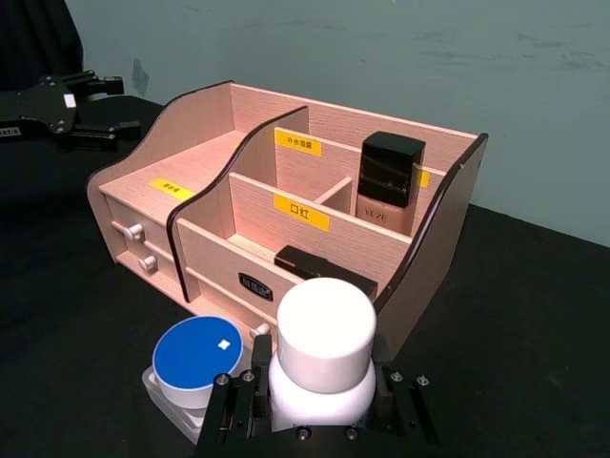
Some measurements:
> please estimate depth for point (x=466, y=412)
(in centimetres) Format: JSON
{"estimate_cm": 24.9}
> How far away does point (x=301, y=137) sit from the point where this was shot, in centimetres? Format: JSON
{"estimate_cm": 31.8}
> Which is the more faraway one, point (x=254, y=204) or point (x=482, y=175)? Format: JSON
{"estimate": "point (x=482, y=175)"}
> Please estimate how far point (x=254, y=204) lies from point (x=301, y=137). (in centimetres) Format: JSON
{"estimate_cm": 7.1}
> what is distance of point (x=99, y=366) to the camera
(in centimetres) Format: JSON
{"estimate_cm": 27.7}
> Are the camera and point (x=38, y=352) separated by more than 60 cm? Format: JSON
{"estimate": false}
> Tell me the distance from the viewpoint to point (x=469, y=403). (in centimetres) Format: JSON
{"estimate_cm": 25.4}
